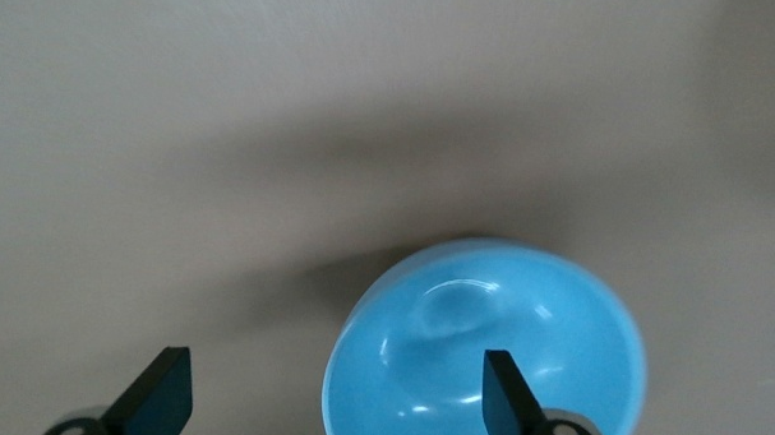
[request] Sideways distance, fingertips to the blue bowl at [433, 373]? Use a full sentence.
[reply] The TCP must translate sideways to align with the blue bowl at [433, 373], by 43 millimetres right.
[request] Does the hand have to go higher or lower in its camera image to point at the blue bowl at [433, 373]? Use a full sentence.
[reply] From the wrist cam's viewpoint, getting the tool on the blue bowl at [433, 373] means going down.
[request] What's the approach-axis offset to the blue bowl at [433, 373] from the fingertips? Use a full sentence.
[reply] The along-axis distance from the fingertips to the blue bowl at [433, 373] works out to 88 millimetres.
